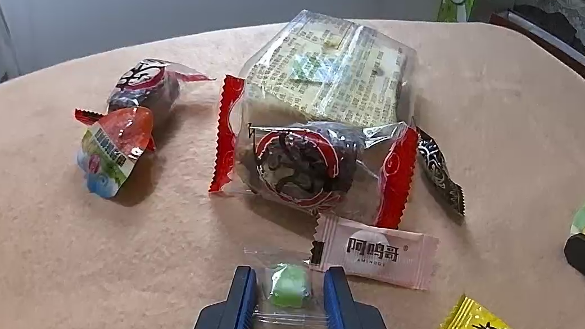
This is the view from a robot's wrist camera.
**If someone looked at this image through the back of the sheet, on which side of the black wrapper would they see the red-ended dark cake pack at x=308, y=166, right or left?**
right

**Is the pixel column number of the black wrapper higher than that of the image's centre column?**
yes

